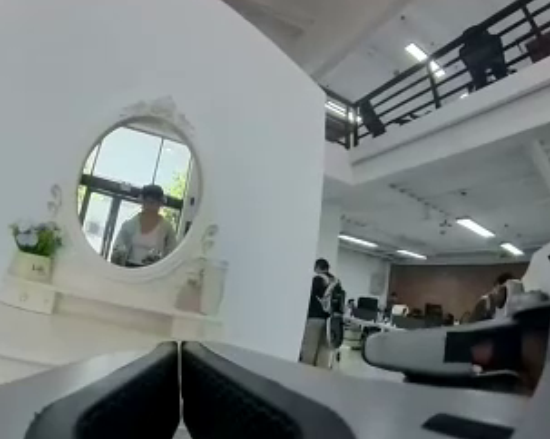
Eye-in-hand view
Work out how far pixel [253, 296] is from the camera's viewpoint. (in m)
1.055
Locate any table and estimate the distance from the camera (m).
[13, 334], 0.409 meters
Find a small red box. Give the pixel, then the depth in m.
small red box not found
